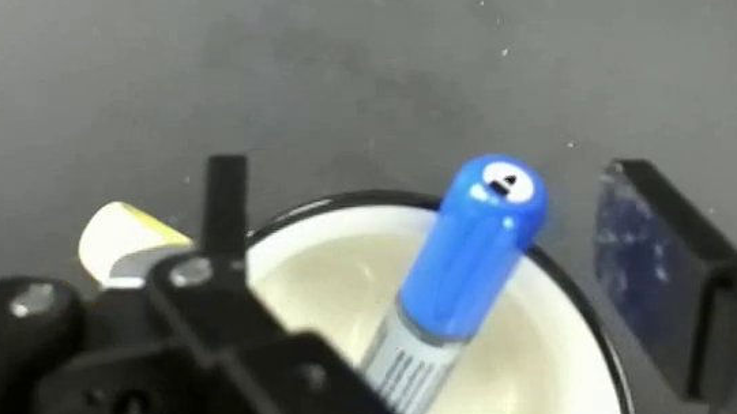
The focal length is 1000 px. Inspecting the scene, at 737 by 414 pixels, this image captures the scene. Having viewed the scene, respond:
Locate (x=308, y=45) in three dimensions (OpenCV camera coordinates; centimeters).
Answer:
(-1.7, -4.7, 28.7)

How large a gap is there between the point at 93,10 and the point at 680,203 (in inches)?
7.45

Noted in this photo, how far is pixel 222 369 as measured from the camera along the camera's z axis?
0.324ft

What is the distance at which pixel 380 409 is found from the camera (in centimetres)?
9.5

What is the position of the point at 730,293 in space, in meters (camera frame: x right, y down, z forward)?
(0.044, 0.010, 0.132)

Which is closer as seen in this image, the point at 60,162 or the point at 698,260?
the point at 698,260

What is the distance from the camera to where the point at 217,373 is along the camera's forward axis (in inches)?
3.93

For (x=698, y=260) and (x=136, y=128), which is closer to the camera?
(x=698, y=260)

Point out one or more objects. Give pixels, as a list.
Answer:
- marker [469,259]

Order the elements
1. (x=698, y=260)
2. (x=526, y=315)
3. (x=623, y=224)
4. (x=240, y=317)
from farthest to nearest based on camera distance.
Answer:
(x=526, y=315) > (x=623, y=224) > (x=698, y=260) > (x=240, y=317)

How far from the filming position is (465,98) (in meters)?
0.29

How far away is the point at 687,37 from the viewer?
0.961ft

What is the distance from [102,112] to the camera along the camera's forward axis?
283mm

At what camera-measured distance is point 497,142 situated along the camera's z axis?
11.42 inches

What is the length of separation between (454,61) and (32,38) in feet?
0.40

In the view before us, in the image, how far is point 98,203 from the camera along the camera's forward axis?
28.3 centimetres

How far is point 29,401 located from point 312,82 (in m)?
0.20

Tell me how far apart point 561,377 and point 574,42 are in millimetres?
120
